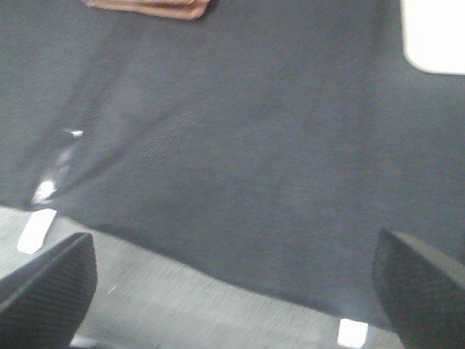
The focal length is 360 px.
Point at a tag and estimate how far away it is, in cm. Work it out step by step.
Pixel: (38, 225)
Opposite edges: (25, 226), (45, 234)
Span in pixels = √((45 − 25)² + (234 − 226)²) = 22 px
Physical span ≈ 2.4 cm
Depth = focal length × physical span / span in pixels = 360 × 2.4 / 22 = 39.3 cm
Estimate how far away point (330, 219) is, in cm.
36.0
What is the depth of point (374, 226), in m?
0.353
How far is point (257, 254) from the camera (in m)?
0.351
